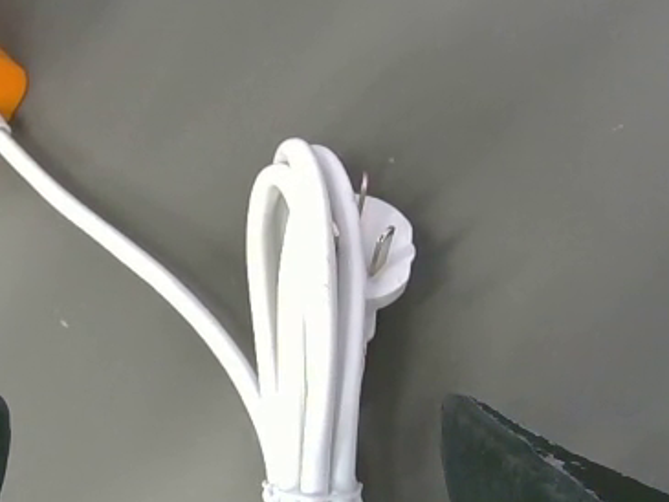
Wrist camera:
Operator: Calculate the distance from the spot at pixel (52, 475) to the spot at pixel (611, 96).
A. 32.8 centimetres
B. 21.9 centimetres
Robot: B
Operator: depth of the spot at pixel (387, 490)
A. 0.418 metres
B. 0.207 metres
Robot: B
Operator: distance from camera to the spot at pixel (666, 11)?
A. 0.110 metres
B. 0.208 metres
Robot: B
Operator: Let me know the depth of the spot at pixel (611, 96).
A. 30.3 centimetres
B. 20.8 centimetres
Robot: B
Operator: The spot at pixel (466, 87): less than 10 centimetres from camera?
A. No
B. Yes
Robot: A
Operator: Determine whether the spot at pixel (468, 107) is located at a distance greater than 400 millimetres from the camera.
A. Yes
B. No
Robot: B
